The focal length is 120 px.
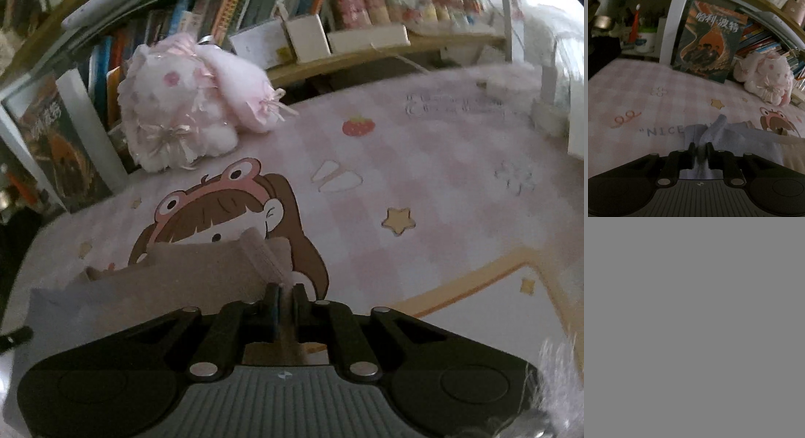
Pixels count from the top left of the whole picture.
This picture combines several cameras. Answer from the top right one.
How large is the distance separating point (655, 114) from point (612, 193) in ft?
0.620

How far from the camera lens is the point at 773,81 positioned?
1.126ft

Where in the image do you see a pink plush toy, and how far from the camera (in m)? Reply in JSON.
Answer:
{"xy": [765, 78], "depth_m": 0.348}

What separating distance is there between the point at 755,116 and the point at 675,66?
0.888ft

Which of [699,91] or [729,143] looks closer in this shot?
[729,143]

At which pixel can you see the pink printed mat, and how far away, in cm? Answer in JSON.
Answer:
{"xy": [625, 93], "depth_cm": 24.0}

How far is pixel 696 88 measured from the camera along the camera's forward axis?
12.81 inches

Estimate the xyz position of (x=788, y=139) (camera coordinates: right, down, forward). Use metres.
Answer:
(0.214, 0.070, 0.227)

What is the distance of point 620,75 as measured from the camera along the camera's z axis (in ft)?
0.926

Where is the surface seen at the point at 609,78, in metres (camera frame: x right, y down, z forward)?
(-0.229, -0.082, 0.264)

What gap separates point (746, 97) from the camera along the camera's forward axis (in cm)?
37.0

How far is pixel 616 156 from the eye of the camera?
14.2 centimetres

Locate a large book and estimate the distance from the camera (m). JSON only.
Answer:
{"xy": [708, 42], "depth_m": 0.320}

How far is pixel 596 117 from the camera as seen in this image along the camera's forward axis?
0.175m

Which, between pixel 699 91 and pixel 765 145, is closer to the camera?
pixel 765 145

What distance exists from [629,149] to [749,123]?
9.89 inches

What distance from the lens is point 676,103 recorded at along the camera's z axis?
0.260 metres

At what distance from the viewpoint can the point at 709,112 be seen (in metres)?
0.266

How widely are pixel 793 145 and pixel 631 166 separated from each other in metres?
0.306

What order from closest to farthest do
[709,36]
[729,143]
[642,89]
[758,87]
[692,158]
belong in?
1. [692,158]
2. [729,143]
3. [642,89]
4. [709,36]
5. [758,87]
